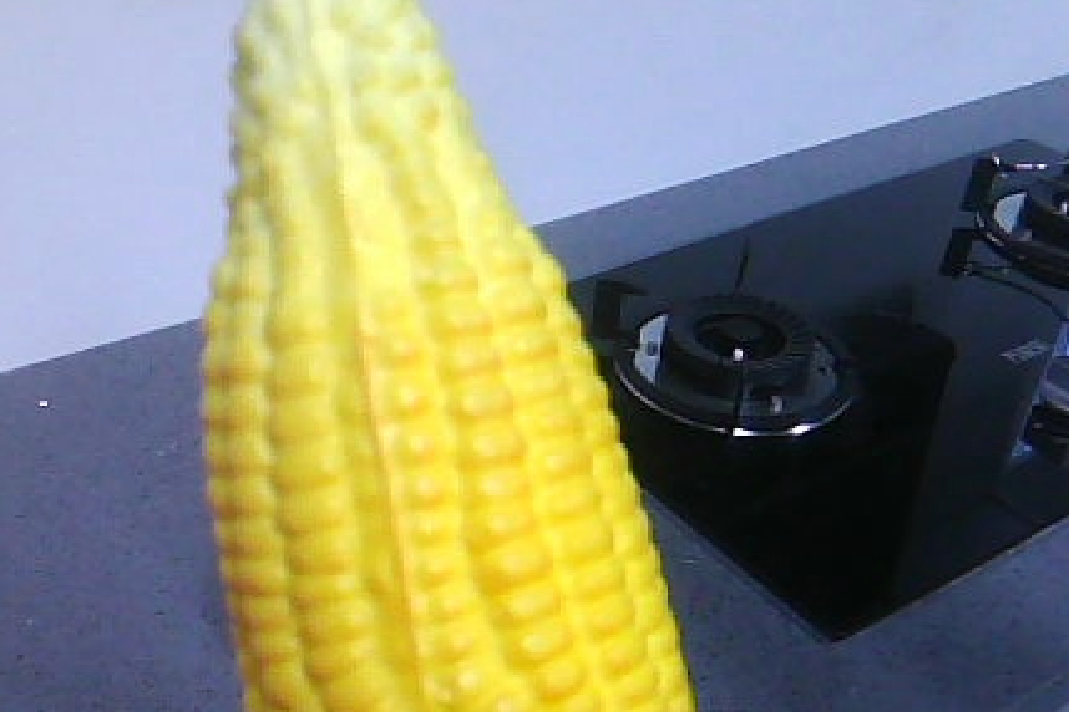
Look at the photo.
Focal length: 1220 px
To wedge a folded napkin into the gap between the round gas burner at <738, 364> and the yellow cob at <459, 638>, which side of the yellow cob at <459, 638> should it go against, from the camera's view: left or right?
Right.
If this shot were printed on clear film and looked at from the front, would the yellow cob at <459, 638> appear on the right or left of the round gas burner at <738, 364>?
Left.
